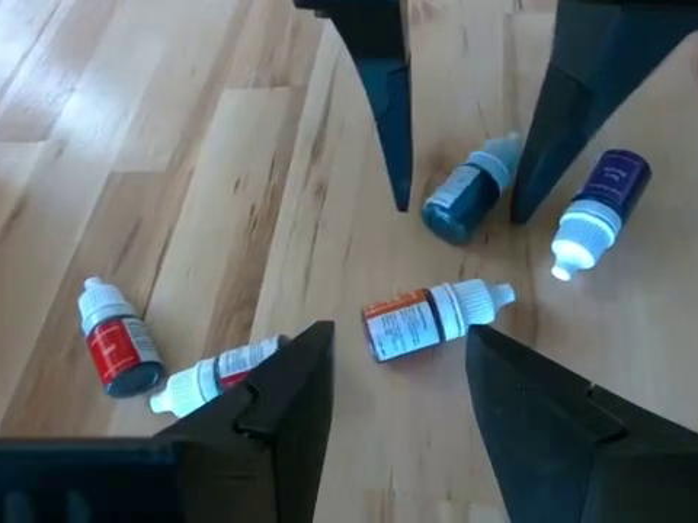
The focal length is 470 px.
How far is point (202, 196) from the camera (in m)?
0.202
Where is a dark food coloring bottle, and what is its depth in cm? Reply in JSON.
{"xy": [598, 212], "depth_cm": 15.1}
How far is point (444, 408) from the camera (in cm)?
14.7
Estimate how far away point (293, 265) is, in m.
0.180
